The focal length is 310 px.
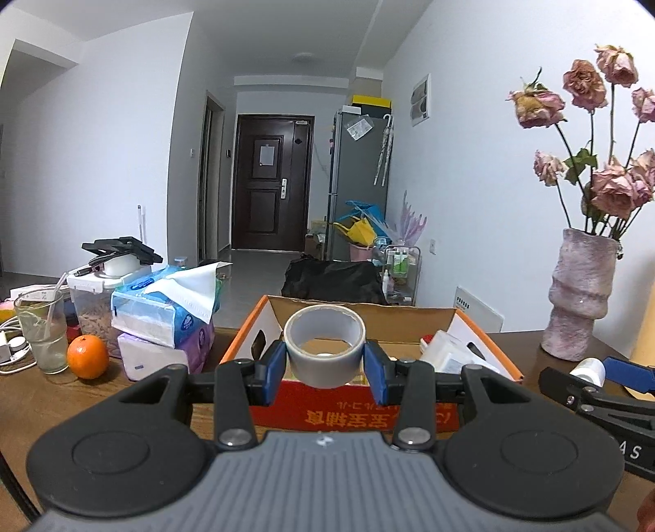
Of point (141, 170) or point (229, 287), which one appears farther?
point (229, 287)

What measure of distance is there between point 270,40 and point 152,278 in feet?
11.516

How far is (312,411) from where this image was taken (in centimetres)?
28.3

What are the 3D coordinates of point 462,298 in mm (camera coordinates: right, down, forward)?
(657, 123, 1381)

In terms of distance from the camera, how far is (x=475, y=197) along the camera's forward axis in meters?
1.302

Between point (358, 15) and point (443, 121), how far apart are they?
5.044 ft

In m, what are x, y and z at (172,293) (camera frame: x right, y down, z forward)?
(-0.182, 0.024, 0.328)

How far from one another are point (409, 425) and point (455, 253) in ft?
5.209

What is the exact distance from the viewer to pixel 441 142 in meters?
1.652

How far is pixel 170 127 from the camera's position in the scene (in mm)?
2134

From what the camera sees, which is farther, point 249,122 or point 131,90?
point 249,122

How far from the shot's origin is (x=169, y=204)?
2.376m

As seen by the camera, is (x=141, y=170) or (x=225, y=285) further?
(x=225, y=285)

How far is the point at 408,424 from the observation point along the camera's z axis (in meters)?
0.065

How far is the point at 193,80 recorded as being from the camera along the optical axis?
235.8 cm

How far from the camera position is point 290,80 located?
12.451 feet

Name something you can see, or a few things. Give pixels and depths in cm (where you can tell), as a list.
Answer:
- tape roll [324,346]
- cardboard box [369,418]: 28.4 cm

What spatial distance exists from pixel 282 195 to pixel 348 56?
2.265 metres
